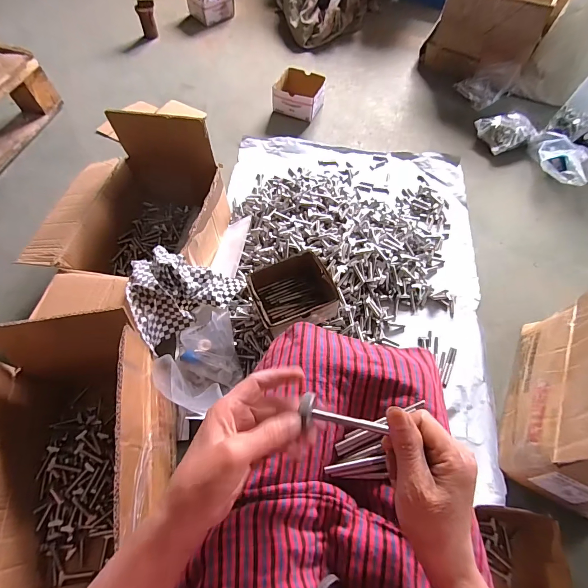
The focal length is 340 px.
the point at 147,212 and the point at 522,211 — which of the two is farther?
the point at 522,211

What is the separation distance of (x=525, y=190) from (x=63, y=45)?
1837 millimetres

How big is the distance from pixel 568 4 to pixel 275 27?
1.092 metres

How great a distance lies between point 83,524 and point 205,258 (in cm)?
55.4

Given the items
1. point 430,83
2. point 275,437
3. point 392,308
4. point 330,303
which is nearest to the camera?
point 275,437

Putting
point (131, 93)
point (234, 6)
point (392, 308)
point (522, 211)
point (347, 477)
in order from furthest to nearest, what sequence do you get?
point (234, 6) > point (131, 93) > point (522, 211) > point (392, 308) > point (347, 477)

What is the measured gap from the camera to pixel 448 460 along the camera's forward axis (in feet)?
0.798

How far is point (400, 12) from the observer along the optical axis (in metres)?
1.585

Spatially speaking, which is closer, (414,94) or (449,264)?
(449,264)

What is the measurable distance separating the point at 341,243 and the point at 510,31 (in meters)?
1.064

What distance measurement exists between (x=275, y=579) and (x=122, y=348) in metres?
0.350

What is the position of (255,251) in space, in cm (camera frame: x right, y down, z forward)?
(-9.4, -10.3, 81.9)

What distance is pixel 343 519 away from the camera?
32.6 centimetres

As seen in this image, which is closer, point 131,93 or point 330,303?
point 330,303

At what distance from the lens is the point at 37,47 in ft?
4.374

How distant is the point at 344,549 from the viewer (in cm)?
31.5

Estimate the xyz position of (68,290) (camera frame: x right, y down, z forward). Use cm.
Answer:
(-43.6, -0.7, 64.8)

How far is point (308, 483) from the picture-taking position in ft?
1.091

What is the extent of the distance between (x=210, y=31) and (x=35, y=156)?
0.958 meters

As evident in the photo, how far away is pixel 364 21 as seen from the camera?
4.918 ft

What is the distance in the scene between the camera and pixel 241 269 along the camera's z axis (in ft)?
2.630

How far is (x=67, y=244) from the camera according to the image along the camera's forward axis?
0.712 m

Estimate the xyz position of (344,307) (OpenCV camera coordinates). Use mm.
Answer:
(115, 30, 759)
